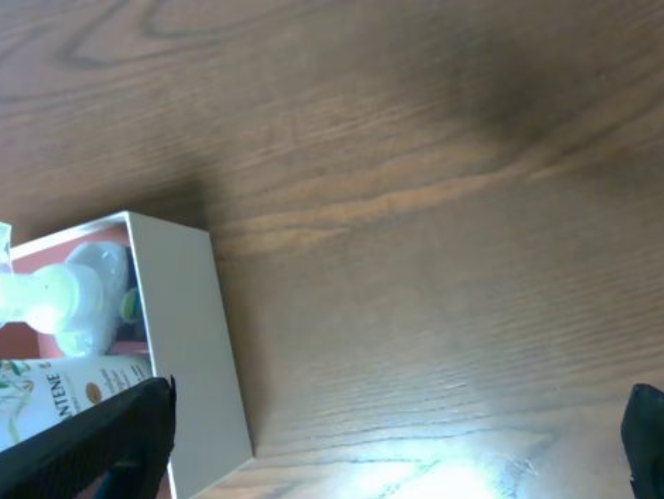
What advance is still needed to bring the fingertips level with the bottle at (34, 289)? Measure in centimeters. -> The along-axis distance from the fingertips to the bottle at (34, 289) works out to 14.2 cm.
Would a move to the left bring the gripper in line with the bottle at (34, 289)? -> Yes
